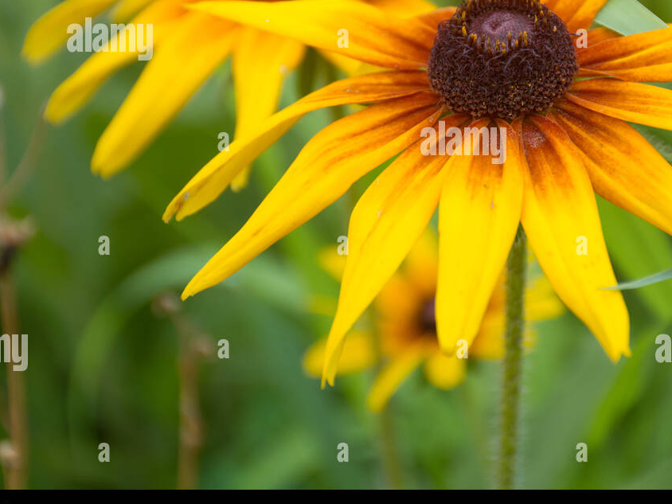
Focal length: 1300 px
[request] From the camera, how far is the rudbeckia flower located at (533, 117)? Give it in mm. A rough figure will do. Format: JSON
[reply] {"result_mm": 169}
